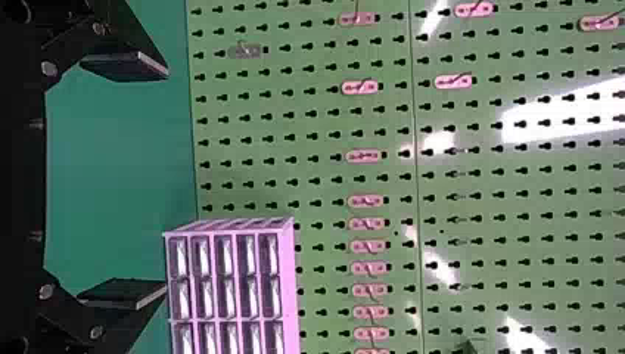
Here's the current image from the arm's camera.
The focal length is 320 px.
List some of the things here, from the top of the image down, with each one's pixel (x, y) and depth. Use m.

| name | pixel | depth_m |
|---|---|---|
| pink pegboard hook | [354, 18] | 0.679 |
| pink pegboard hook | [588, 24] | 0.657 |
| pink pegboard hook | [465, 80] | 0.678 |
| pink pegboard hook | [367, 86] | 0.692 |
| pink pegboard hook | [360, 155] | 0.701 |
| green metal pegboard | [469, 168] | 0.684 |
| pink pegboard hook | [358, 201] | 0.702 |
| pink pegboard hook | [369, 223] | 0.703 |
| pink pegboard hook | [358, 247] | 0.707 |
| pink pegboard hook | [376, 269] | 0.704 |
| pink storage organizer | [233, 282] | 0.569 |
| pink pegboard hook | [373, 291] | 0.707 |
| pink pegboard hook | [360, 311] | 0.714 |
| pink pegboard hook | [361, 334] | 0.712 |

